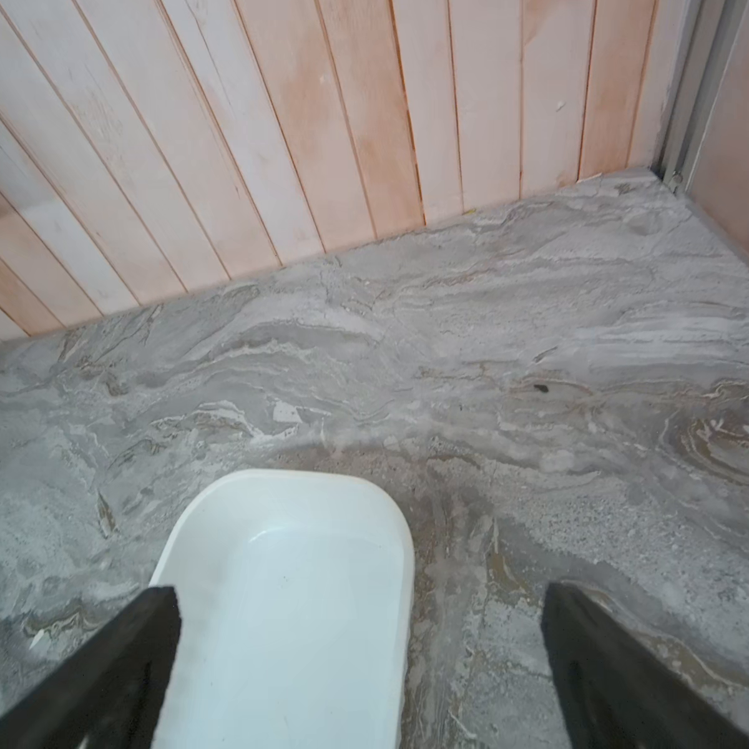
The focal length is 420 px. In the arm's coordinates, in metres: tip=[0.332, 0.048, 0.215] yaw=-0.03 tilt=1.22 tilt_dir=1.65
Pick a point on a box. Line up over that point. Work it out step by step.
Box: pixel (294, 583)
Spot straight below the gripper: (465, 713)
Offset right in the picture ~ -0.111 m
Offset up in the picture ~ 0.071 m
Picture right, in the arm's axes = (cos(yaw), sin(yaw)) = (cos(-0.03), sin(-0.03)) = (1.000, -0.030)
Picture up, in the arm's axes = (-sin(yaw), cos(yaw)) = (0.030, 1.000)
Move = offset right * picture right + offset up * picture up = -0.111 * (1.000, -0.030) + 0.071 * (0.030, 1.000) = (-0.109, 0.074) m
New position = tip + move = (0.332, 0.048) + (-0.109, 0.074) = (0.223, 0.122) m
Distance to move = sqrt((-0.109)**2 + 0.074**2) = 0.132 m
Lined up before the move (within 0.02 m)? 0.132 >= 0.02, so no
